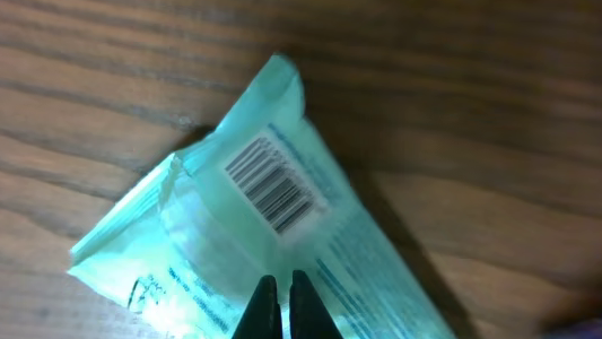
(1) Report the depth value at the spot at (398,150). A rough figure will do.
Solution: The distance between the camera and the spot at (398,150) comes out to 120 mm.
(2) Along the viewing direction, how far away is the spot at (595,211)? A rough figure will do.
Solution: The z-distance from the camera to the spot at (595,211) is 128 mm.
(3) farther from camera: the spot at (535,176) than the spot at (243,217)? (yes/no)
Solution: Yes.
